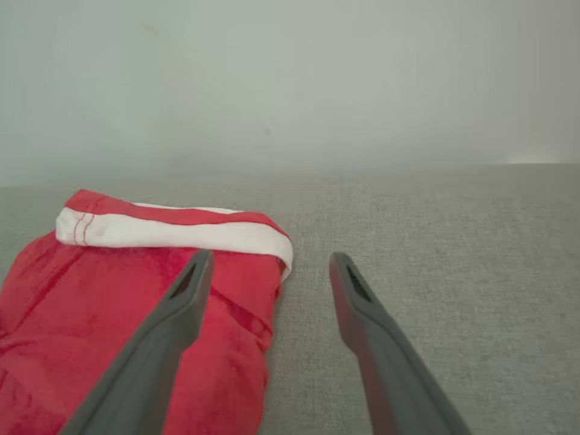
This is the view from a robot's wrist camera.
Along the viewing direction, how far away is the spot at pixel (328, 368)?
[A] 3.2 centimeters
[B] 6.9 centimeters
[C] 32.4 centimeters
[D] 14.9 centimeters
[D] 14.9 centimeters
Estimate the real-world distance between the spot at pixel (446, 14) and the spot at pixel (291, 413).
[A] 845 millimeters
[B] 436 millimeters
[B] 436 millimeters
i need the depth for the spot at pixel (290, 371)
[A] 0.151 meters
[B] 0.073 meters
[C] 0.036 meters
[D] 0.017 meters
[A] 0.151 meters
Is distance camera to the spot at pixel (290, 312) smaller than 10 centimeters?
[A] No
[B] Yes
[A] No
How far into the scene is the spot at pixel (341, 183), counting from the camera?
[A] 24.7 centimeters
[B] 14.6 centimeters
[A] 24.7 centimeters
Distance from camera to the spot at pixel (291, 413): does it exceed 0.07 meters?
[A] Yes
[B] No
[A] Yes
